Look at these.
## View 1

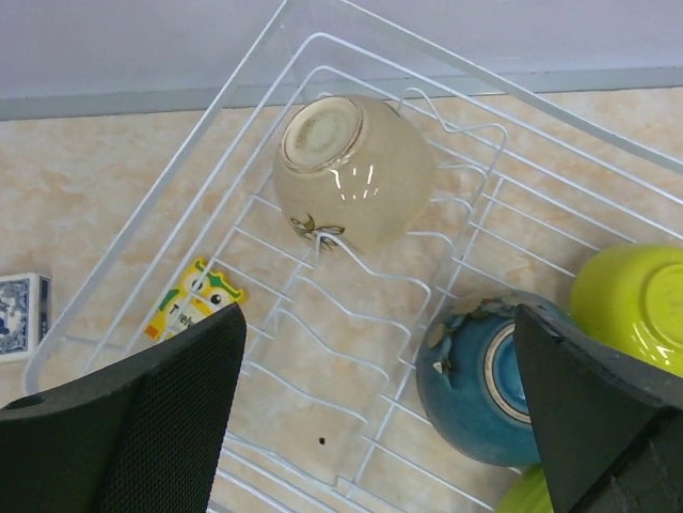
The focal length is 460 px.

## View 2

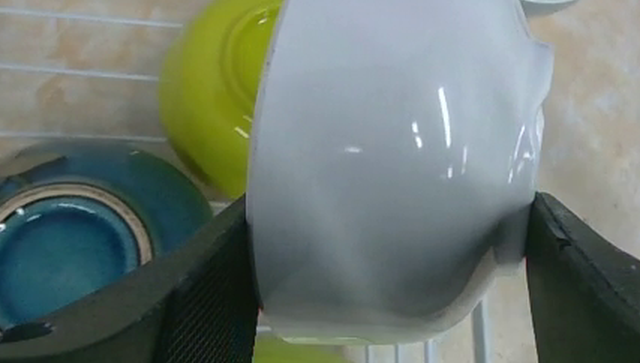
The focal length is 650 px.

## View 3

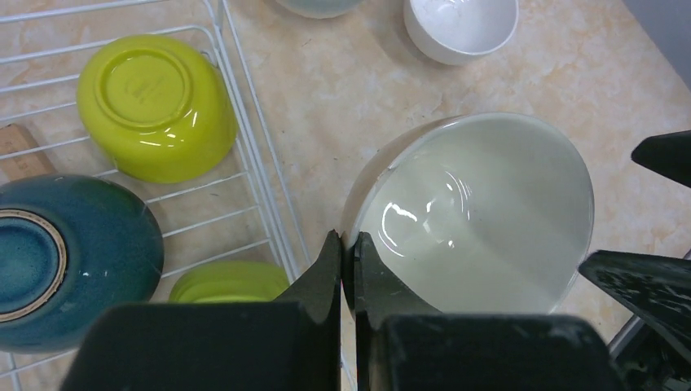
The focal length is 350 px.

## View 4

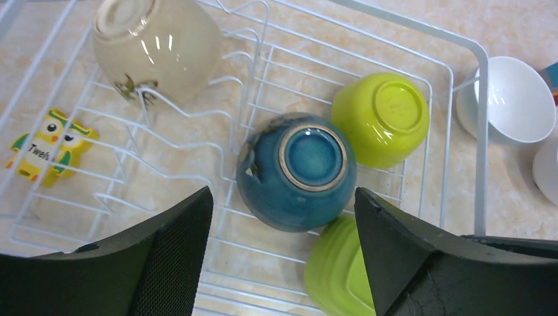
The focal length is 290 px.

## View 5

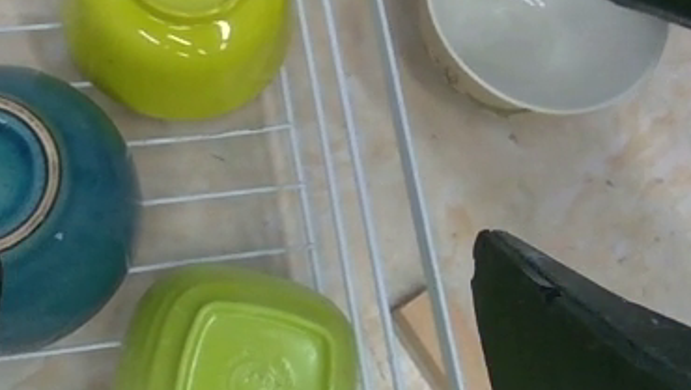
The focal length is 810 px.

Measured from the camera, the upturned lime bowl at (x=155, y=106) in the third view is 23.7 cm away.
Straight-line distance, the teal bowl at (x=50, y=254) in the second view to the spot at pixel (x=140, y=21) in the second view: 16.0 cm.
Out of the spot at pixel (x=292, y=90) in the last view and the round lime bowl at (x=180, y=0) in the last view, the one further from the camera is the spot at pixel (x=292, y=90) in the last view.
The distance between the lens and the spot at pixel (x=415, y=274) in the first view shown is 37.9 cm.
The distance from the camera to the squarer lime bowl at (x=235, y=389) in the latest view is 30.4 cm.
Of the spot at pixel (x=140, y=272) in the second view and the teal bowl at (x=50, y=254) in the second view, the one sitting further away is the teal bowl at (x=50, y=254) in the second view.
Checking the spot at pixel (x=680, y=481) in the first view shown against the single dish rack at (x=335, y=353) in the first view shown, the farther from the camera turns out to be the single dish rack at (x=335, y=353) in the first view shown.
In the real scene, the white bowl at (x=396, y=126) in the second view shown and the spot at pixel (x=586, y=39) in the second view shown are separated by 34.7 cm, point to point.
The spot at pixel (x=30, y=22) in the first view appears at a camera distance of 36.3 cm.
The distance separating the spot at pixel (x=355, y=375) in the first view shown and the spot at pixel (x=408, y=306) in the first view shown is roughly 6.9 cm.
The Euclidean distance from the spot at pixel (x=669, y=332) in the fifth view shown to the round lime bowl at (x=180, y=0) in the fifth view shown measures 27.1 cm.
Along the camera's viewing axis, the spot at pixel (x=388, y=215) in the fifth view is 41.4 cm out.
